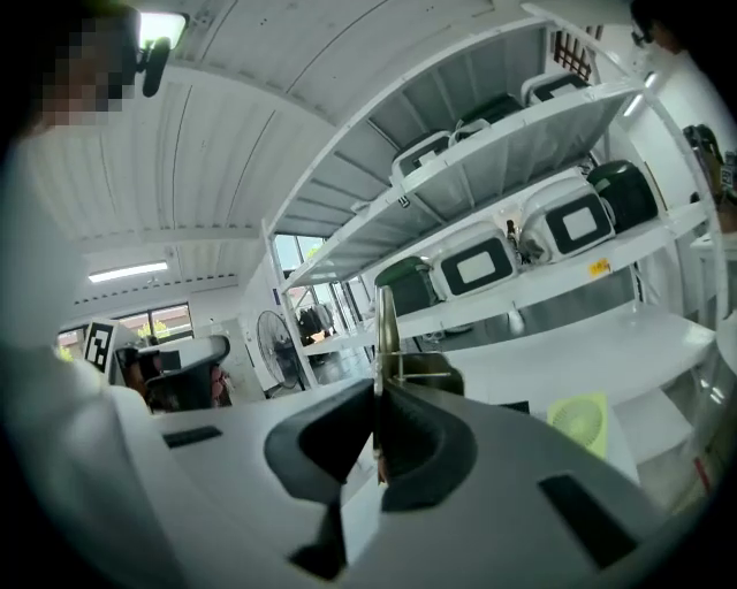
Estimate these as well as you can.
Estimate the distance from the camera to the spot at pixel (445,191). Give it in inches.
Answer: 23.3 inches
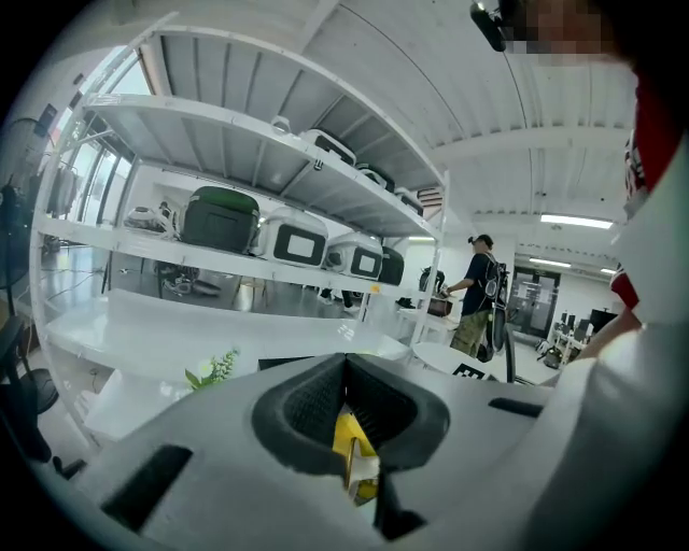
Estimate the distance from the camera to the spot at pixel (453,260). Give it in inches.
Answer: 166.3 inches
